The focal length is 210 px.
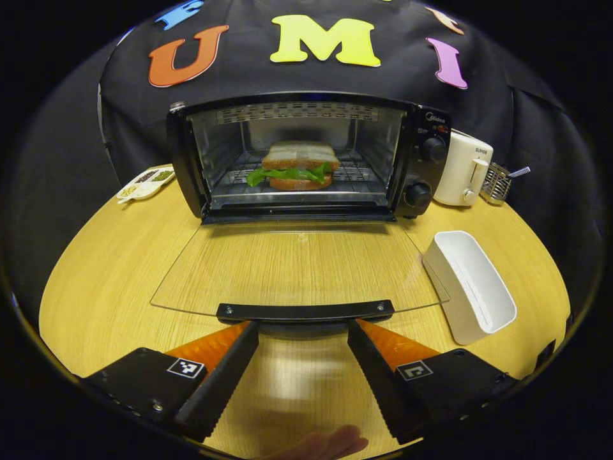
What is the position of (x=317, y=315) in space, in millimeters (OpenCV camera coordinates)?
(8, 74, 143)

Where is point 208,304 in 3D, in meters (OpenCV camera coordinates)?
(-0.100, 0.085, 0.177)

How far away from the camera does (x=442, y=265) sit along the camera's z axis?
175 millimetres

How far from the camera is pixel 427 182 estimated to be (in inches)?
8.55

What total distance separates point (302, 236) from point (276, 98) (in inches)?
7.27

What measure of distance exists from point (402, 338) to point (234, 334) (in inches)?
4.35

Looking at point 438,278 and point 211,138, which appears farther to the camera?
point 211,138

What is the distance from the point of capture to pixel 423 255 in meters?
0.23

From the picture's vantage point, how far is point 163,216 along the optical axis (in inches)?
11.45

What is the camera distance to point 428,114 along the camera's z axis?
155 millimetres

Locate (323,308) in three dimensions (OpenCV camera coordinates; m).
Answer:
(0.013, 0.070, 0.148)

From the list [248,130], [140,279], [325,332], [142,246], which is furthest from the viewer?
[248,130]

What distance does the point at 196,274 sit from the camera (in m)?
0.20

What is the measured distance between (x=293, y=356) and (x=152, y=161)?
783 millimetres

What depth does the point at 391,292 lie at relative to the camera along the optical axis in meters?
0.19

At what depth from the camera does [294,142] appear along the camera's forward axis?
0.966 ft

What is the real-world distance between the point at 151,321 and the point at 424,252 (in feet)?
1.11

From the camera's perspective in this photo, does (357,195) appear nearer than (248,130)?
Yes

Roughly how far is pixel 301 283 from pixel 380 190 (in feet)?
0.55

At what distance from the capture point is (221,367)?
7.3cm

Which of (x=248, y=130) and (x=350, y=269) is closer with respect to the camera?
(x=350, y=269)

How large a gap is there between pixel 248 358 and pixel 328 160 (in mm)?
241

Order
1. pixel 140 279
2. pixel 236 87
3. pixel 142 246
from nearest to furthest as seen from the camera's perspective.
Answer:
1. pixel 140 279
2. pixel 142 246
3. pixel 236 87
